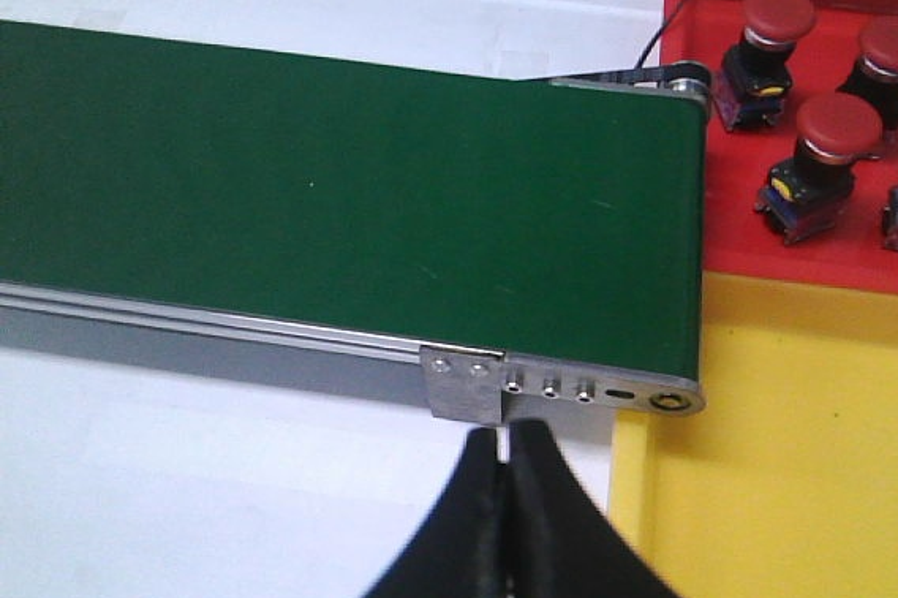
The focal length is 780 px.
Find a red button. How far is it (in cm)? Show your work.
Pixel: (778, 13)
Edge pixels: (745, 14), (814, 14)
Apparent span = 814 - 745 = 69 px
Physical span: about 3.4 cm
Depth = focal length * physical span / apparent span = 780 * 3.4 / 69 = 38.4 cm
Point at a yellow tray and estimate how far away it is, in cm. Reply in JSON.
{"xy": [827, 511], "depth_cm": 33.9}
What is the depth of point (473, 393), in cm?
33.4
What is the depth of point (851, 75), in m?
0.41
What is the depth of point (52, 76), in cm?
38.5
